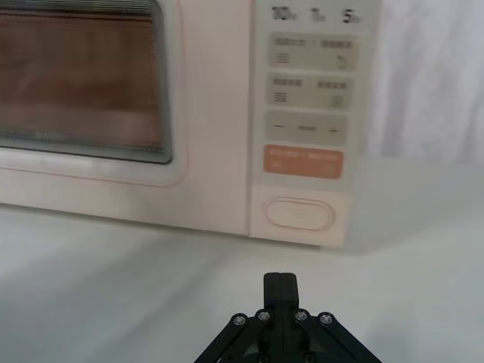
Input: Can u tell how long the button at [287, 212] is
Reply in plain English.
Output: I'd say 0.053 m.
